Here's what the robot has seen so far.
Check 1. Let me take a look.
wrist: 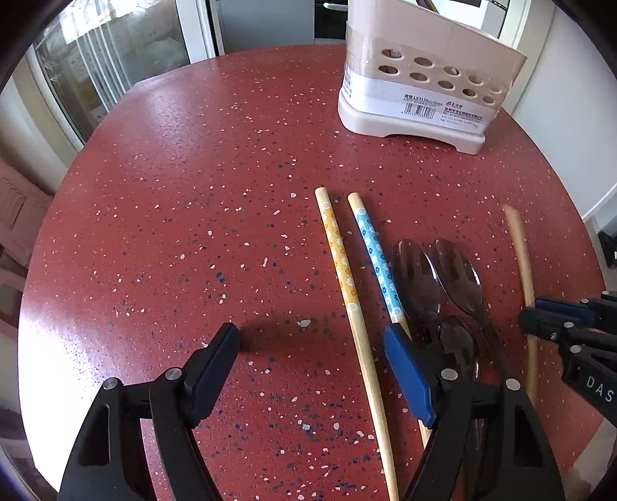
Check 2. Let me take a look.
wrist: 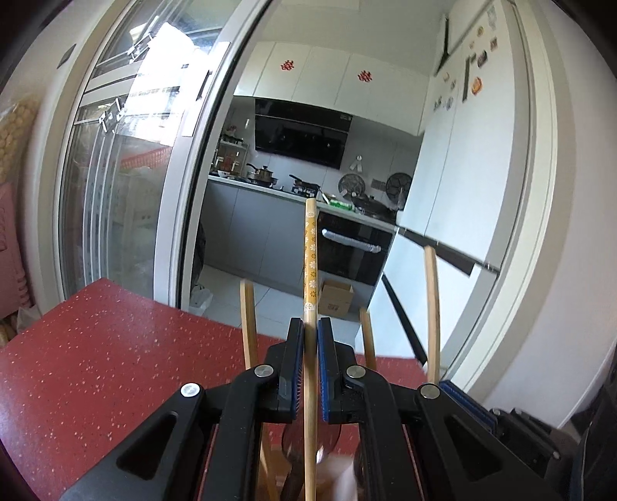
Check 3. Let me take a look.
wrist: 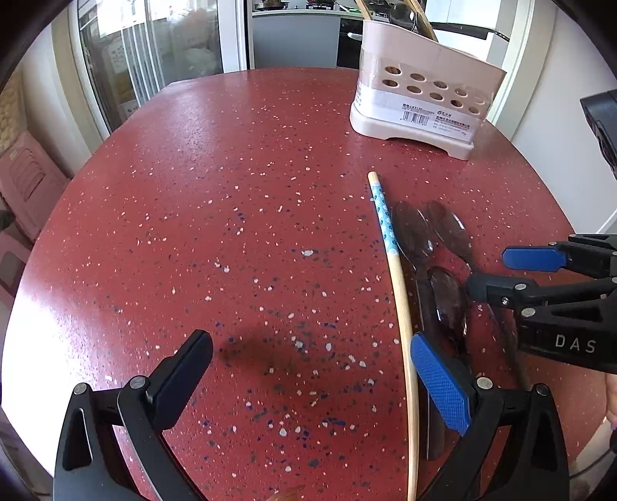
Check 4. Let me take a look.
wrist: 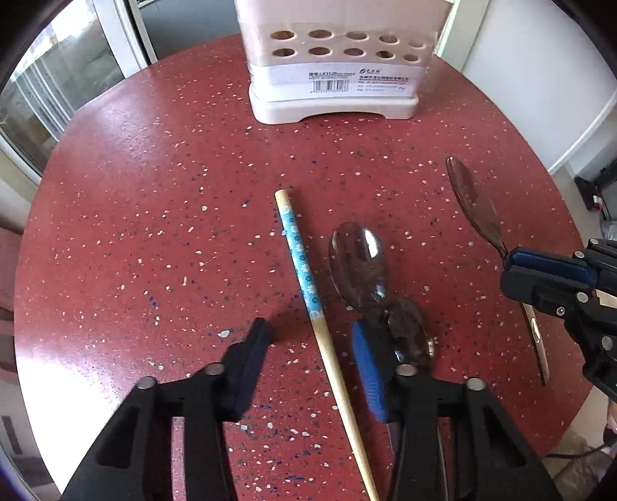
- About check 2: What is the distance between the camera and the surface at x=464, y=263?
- around 51.2 centimeters
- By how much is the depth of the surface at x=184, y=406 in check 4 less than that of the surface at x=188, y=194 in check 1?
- 10.6 centimeters
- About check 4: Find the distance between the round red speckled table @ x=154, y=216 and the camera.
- around 14.9 centimeters
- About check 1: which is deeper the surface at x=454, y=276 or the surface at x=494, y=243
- the surface at x=494, y=243
